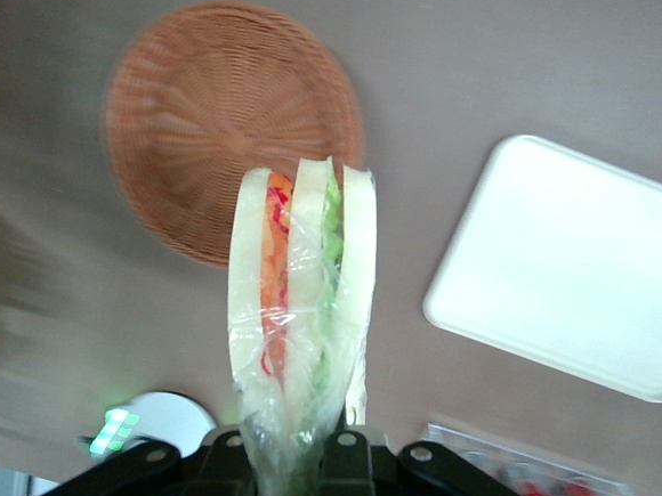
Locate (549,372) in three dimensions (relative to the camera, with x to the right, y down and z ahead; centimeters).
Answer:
(30.6, 17.4, 60.7)

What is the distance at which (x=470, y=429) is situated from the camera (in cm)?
64.7

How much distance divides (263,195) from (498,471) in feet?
2.231

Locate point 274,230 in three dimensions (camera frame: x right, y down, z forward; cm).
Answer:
(-1.7, -0.5, 13.7)

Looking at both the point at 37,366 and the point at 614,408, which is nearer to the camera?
the point at 614,408

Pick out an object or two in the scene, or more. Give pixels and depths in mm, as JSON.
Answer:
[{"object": "sandwich", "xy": [301, 302], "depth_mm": 126}, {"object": "round reddish-brown wicker basket", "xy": [198, 108], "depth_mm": 537}]

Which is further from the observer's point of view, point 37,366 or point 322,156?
point 37,366

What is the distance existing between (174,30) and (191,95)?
0.073 m

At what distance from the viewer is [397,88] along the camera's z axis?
519 mm

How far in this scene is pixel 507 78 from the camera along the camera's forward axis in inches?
19.88

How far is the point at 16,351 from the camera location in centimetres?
68.3

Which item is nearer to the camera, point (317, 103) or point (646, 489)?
point (317, 103)

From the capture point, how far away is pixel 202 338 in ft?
2.114

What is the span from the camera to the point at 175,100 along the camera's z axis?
0.537 metres

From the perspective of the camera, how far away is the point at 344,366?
4.88 inches

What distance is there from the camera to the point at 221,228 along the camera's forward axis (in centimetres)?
57.0

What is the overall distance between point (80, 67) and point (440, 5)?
0.432 m

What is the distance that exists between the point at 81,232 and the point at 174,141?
195 mm
